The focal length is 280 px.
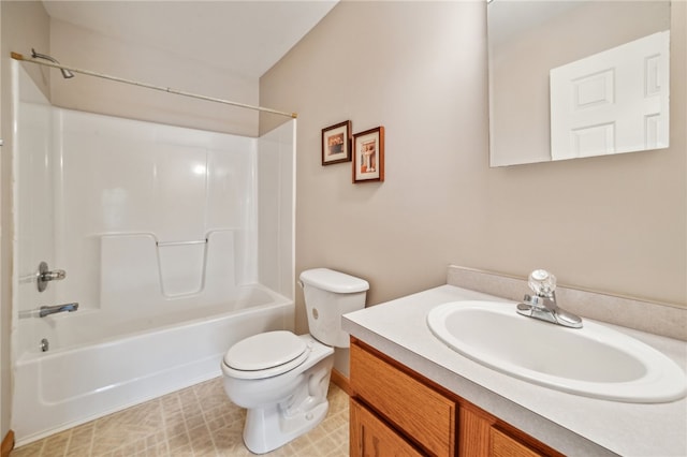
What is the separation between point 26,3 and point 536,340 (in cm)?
285

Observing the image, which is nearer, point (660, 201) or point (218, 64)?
point (660, 201)

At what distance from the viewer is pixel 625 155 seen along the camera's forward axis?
0.77 metres

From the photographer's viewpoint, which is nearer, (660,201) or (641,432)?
(641,432)

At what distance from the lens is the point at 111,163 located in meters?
2.12

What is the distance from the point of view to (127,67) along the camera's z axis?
7.30ft

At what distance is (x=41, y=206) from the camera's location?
1.73 meters

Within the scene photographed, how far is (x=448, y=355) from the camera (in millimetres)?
615

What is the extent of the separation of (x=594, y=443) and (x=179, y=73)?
3162 mm

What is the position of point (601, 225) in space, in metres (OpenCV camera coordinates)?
(0.75, -0.01, 0.82)

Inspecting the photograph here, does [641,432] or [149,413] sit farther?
[149,413]

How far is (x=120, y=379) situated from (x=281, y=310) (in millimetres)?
995

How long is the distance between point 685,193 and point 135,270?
116 inches

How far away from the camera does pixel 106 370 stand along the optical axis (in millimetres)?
1542

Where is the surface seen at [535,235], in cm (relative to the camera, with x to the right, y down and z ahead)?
(65, 2, 95)

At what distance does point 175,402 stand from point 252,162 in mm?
2012

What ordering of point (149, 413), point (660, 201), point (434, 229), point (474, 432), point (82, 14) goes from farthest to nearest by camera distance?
point (82, 14)
point (149, 413)
point (434, 229)
point (660, 201)
point (474, 432)

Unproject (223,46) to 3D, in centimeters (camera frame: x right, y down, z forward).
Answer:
(-96, -145, 223)

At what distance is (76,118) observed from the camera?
6.53 ft

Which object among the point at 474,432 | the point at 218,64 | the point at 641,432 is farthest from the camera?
the point at 218,64

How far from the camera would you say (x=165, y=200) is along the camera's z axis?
2.33 meters

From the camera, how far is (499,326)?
841 mm

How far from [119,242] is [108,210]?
0.26 metres
